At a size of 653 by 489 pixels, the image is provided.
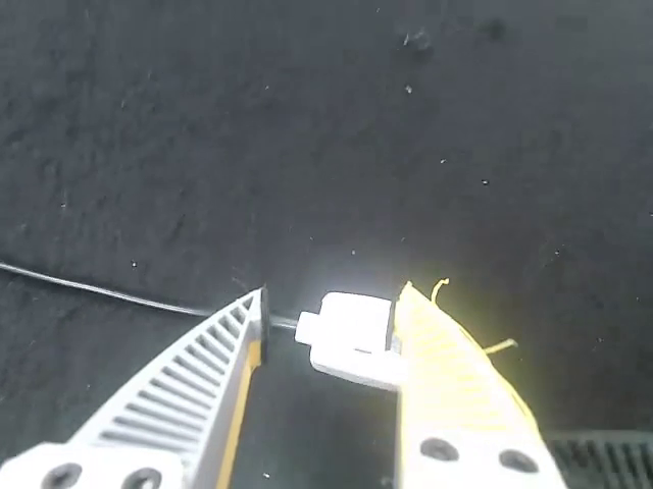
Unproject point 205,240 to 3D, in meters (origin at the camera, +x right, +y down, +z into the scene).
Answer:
(-0.046, 0.001, 0.198)

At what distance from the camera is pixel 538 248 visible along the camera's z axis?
217 millimetres

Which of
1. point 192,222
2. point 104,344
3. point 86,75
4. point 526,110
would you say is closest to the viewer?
point 104,344

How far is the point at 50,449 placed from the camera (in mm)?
70

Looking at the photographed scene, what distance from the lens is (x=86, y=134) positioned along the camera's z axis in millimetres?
212

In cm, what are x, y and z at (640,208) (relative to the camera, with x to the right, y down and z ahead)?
(16.4, -1.5, 23.3)

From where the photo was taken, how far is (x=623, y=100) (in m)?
0.264

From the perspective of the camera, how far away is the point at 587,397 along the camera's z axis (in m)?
0.188

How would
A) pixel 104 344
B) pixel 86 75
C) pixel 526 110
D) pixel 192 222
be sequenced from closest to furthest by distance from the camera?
pixel 104 344 < pixel 192 222 < pixel 86 75 < pixel 526 110

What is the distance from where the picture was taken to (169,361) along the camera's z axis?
94 mm

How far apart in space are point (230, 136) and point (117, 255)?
2.99 inches

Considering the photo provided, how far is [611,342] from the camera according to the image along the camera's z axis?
0.200 m

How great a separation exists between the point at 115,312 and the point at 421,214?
0.138 meters

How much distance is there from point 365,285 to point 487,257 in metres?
0.059

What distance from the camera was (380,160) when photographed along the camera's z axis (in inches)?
8.96

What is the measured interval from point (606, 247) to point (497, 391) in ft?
0.571

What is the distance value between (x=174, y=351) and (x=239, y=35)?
0.669 feet

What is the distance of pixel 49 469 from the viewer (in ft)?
0.219

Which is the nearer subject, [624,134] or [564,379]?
[564,379]

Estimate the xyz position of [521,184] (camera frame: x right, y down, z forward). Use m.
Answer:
(0.103, -0.026, 0.231)

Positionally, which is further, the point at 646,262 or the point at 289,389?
the point at 646,262

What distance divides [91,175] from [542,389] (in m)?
0.209

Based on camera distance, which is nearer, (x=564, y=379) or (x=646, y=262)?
(x=564, y=379)
